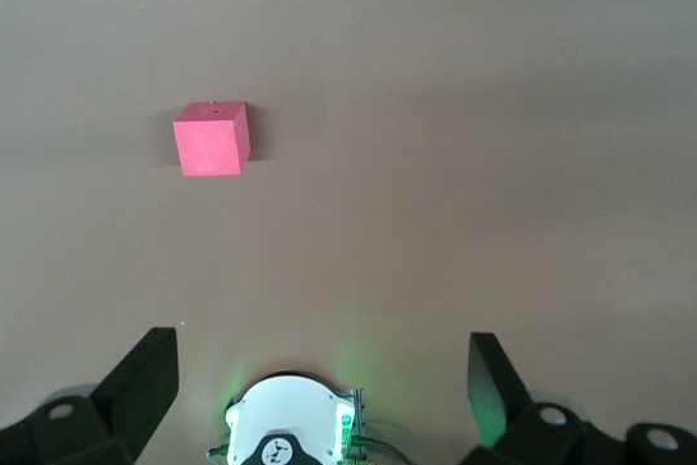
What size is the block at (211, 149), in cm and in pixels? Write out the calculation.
Physical size ~ 7.8 cm
Opposite edges: (210, 102), (213, 175)
Size in the image = sqrt((213 - 210)**2 + (175 - 102)**2) = 73 px
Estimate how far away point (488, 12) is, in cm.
49.9
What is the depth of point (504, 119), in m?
0.548
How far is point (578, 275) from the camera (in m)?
0.641
